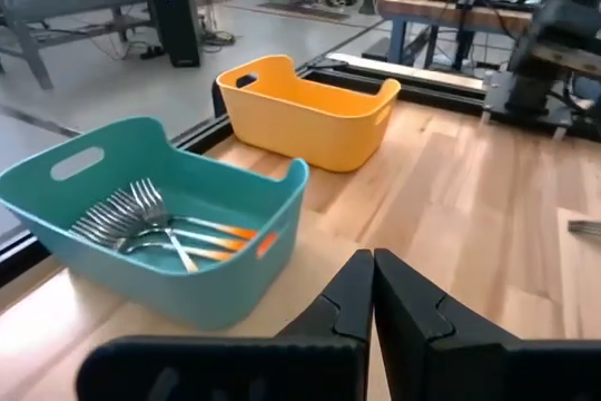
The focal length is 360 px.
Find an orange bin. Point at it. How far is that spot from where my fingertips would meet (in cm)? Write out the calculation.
Where the fingertips would meet: pixel (376, 267), depth: about 11.0 cm
Orange bin: pixel (304, 118), depth: about 38.3 cm
Forward = object depth - fingertip depth = 38.3 - 11.0 = 27.3 cm
Right of the fingertips: about -5.1 cm
Down from the fingertips: about -11.0 cm
Straight-line distance = sqrt(forward^2 + right^2 + down^2) = sqrt(27.3^2 + (-5.1)^2 + (-11.0)^2) = 29.9 cm
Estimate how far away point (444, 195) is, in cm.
39.7
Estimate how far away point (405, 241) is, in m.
0.34
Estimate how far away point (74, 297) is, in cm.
26.6
